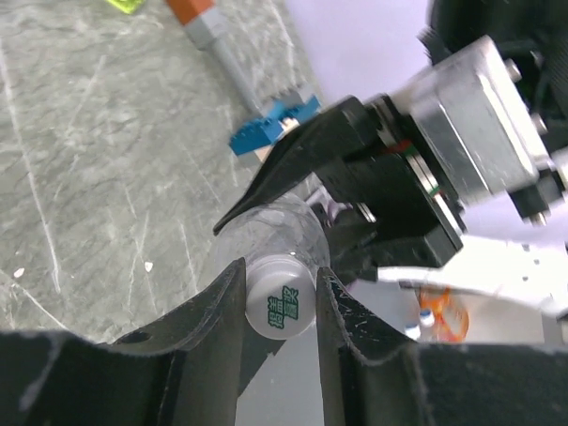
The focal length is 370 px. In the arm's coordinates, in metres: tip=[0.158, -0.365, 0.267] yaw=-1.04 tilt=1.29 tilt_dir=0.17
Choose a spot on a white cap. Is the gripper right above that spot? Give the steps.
White cap: pixel (280, 286)
Going straight down, the gripper lands at: (57, 290)
Gap right in the picture ≈ -0.028 m (measured parallel to the ground, though from here the point appears right of the landing spot)
Gap up in the picture ≈ -0.009 m
Picture right, in the arm's axes = (cos(yaw), sin(yaw)) = (cos(-1.04), sin(-1.04)) = (0.506, -0.862)
Picture up, in the arm's axes = (-sin(yaw), cos(yaw)) = (0.862, 0.506)
Move = gap right × picture right + gap up × picture up = -0.028 × (0.506, -0.862) + (-0.009) × (0.862, 0.506) = (-0.022, 0.020) m
Target = tip + move = (0.158, -0.365) + (-0.022, 0.020) = (0.136, -0.345) m
Distance to move = √((-0.022)² + 0.020²) = 0.030 m
Lined up (within 0.02 m)? 0.030 ≥ 0.02, so no
